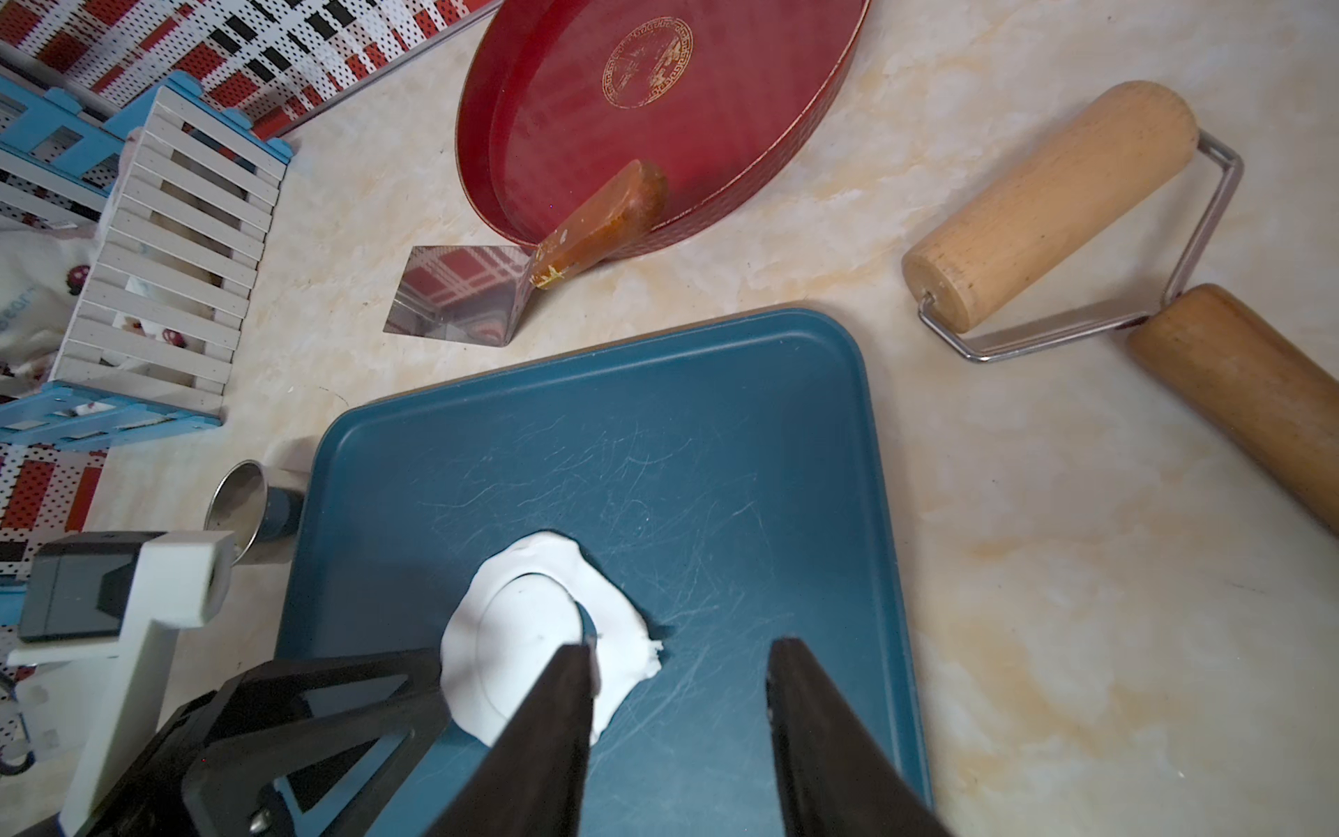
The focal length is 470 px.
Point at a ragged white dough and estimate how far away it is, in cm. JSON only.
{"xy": [509, 626], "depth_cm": 24.0}
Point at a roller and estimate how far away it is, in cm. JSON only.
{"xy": [1206, 344], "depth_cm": 14.8}
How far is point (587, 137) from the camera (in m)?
0.335
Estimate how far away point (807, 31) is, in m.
0.281
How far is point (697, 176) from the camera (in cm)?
28.5
